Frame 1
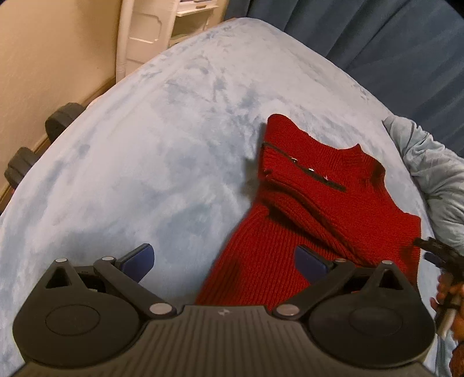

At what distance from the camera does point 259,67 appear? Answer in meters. About 0.513 metres.
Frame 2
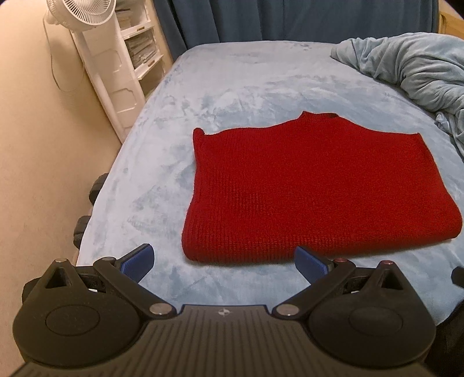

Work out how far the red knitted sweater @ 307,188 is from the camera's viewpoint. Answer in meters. About 0.311 metres.
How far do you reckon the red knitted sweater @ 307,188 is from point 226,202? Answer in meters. About 0.124 metres.
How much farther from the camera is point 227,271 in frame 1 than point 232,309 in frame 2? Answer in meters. 0.150 metres.
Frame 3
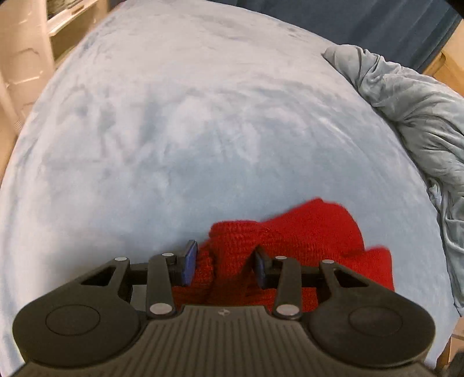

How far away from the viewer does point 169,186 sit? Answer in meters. About 0.245 metres.
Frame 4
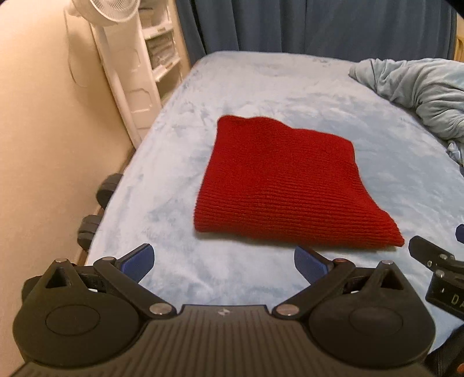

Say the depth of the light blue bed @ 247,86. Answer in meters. About 0.754 metres.
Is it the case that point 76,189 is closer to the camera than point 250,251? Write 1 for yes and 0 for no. 0
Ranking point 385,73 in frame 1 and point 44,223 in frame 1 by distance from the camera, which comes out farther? Point 385,73 in frame 1.
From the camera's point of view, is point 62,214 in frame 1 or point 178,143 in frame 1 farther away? Point 178,143 in frame 1.
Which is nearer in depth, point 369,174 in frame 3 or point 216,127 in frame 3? Point 216,127 in frame 3.
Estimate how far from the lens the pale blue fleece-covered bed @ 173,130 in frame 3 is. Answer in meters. About 0.285 metres.
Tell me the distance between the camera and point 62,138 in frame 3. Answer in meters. About 0.225 metres.
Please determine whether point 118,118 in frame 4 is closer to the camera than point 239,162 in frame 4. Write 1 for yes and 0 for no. 0
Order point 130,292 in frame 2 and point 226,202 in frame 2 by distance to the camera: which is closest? Point 130,292 in frame 2.
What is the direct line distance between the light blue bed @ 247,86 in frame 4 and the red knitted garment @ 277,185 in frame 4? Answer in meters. About 0.604 metres.
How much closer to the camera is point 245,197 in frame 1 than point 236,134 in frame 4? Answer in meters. 0.111 metres.
